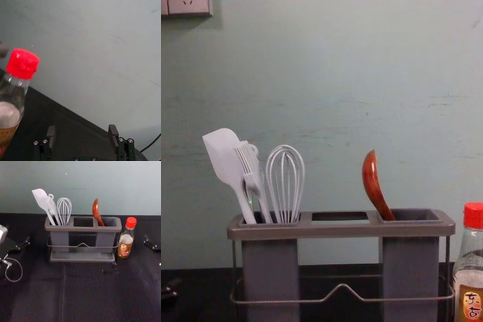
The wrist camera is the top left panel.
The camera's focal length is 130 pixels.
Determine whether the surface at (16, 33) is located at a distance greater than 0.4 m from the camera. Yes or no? Yes.
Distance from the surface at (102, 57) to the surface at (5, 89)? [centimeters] 56.2
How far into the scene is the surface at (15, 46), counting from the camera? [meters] 0.687
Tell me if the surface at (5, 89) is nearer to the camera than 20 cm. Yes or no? Yes.
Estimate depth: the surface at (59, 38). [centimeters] 65.1
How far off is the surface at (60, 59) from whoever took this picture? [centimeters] 67.9
